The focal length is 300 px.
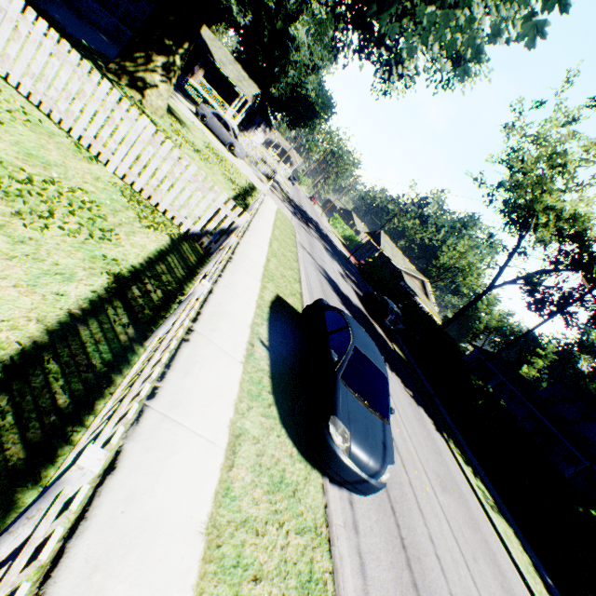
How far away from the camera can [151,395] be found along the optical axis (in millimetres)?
3588

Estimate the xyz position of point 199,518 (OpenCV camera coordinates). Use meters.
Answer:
(-1.00, 2.24, 3.04)

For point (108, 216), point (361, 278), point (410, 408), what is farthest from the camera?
point (361, 278)

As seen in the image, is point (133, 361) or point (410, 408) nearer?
point (133, 361)

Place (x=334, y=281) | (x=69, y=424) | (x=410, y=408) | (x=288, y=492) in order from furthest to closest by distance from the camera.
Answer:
(x=334, y=281)
(x=410, y=408)
(x=288, y=492)
(x=69, y=424)

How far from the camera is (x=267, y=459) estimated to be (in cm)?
428

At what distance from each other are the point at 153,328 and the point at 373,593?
4.94 m

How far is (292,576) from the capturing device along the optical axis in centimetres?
335

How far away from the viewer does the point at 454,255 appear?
73.9m

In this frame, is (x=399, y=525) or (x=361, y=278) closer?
(x=399, y=525)

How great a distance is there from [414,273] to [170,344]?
179 ft

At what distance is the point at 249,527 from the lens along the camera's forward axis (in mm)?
3361

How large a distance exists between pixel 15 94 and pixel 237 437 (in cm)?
811

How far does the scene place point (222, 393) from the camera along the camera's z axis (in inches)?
178

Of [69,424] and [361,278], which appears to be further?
[361,278]

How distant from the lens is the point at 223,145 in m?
24.8

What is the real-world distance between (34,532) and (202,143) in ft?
67.0

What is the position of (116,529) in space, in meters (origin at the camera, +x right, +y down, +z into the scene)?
(-1.51, 1.93, 2.48)

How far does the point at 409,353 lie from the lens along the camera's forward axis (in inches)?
888

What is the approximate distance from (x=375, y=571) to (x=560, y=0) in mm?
10743

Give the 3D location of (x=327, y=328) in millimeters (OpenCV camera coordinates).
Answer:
(696, 718, 7066)

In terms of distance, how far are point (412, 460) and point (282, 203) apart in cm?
2389

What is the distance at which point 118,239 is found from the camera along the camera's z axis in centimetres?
538
